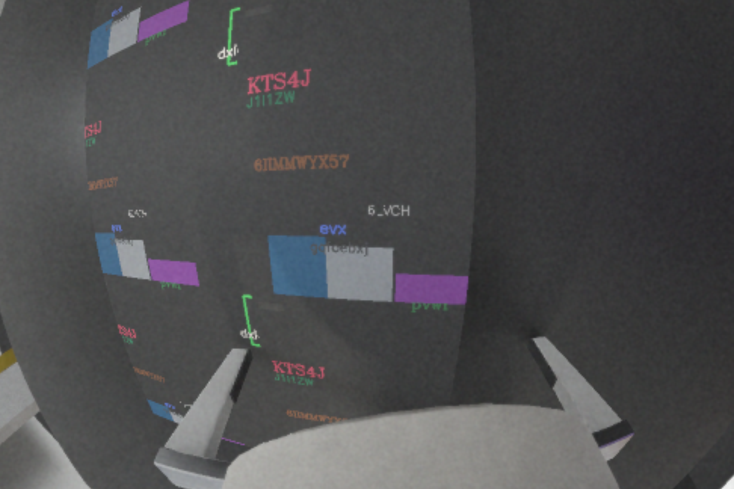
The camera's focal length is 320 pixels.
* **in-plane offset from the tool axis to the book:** 1 inch to the left, then 2 inches up
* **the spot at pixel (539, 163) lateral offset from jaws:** 2 inches to the right
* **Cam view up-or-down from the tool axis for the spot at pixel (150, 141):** up
